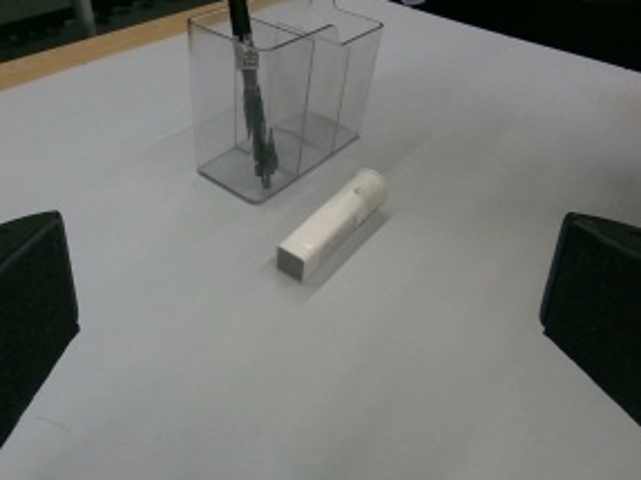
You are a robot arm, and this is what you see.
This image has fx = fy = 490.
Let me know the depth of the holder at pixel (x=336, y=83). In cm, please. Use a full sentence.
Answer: From the lens, the holder at pixel (x=336, y=83) is about 32 cm away.
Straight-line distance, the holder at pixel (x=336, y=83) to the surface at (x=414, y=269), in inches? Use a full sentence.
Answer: The surface at (x=414, y=269) lies at a distance from the holder at pixel (x=336, y=83) of about 5 in.
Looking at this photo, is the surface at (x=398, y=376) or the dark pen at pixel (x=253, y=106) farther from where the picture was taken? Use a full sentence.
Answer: Comparing how far the surface at (x=398, y=376) and the dark pen at pixel (x=253, y=106) are from the camera, the farther is the dark pen at pixel (x=253, y=106).
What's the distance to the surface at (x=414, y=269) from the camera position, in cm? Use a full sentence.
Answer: Measured from the camera, the surface at (x=414, y=269) is 29 cm away.
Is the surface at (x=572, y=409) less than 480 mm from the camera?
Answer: yes
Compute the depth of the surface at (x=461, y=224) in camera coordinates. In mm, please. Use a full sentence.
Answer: Along the camera's viewing axis, the surface at (x=461, y=224) is 322 mm out.
